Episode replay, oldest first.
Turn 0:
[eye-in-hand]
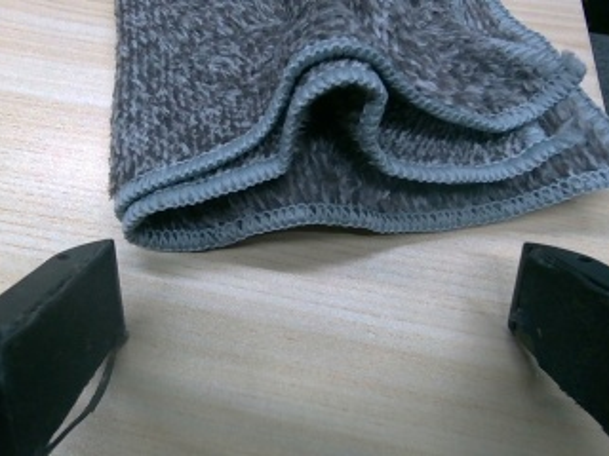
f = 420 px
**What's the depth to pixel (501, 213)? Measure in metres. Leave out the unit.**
0.11

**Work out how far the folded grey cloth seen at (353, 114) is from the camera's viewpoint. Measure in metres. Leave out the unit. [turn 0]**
0.09

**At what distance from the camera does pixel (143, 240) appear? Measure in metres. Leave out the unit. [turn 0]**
0.10

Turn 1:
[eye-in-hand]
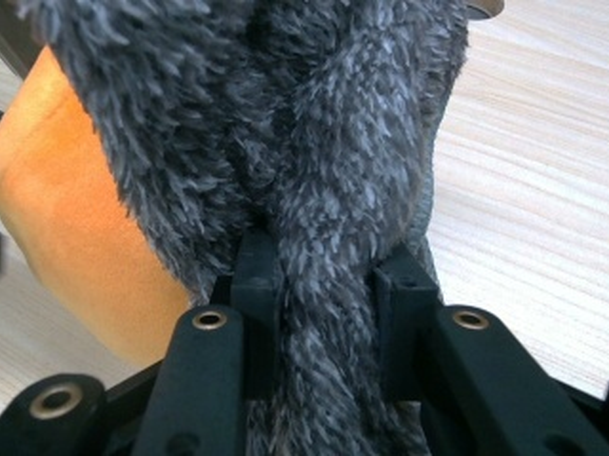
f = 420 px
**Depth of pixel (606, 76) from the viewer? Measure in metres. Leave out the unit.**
0.28

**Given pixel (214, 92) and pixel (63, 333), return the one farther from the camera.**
pixel (63, 333)

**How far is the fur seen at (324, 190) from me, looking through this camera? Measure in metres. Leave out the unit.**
0.08

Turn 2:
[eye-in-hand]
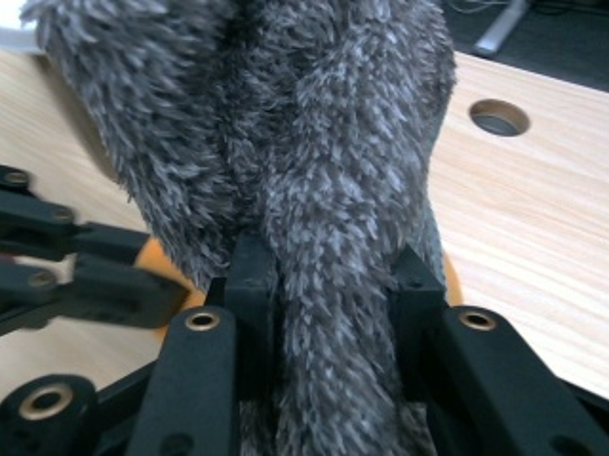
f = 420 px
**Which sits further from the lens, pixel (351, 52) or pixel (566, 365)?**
pixel (566, 365)

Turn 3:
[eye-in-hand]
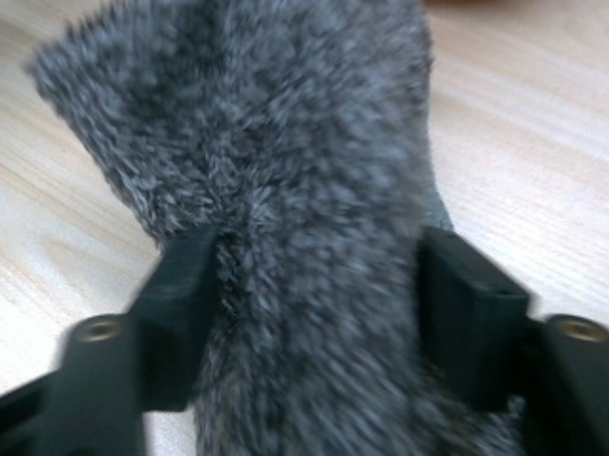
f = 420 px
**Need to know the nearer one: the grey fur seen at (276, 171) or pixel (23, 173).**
grey fur seen at (276, 171)

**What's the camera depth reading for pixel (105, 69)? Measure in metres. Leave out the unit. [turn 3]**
0.10

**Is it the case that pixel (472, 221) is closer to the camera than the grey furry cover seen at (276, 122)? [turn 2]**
No.

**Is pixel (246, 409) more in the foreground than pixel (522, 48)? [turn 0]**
Yes.

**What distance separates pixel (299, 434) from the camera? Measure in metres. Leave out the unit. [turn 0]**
0.09

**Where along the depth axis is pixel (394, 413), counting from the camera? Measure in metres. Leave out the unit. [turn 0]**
0.09

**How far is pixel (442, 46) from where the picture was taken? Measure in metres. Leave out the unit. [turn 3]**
0.17

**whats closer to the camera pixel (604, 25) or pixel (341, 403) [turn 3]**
pixel (341, 403)

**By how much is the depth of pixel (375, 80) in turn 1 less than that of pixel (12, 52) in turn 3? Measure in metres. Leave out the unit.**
0.09

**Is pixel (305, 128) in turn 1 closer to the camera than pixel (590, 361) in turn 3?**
No.

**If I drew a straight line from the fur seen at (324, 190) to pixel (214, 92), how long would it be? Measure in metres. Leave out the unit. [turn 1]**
0.03

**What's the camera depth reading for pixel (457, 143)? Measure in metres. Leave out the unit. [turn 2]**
0.34

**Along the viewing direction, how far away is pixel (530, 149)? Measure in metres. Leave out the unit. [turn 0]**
0.11

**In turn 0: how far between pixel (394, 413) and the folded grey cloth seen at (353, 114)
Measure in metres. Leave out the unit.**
0.06

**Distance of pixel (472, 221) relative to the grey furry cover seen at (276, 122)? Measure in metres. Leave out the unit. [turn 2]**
0.24

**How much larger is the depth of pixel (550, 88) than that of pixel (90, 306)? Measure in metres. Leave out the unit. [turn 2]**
0.26

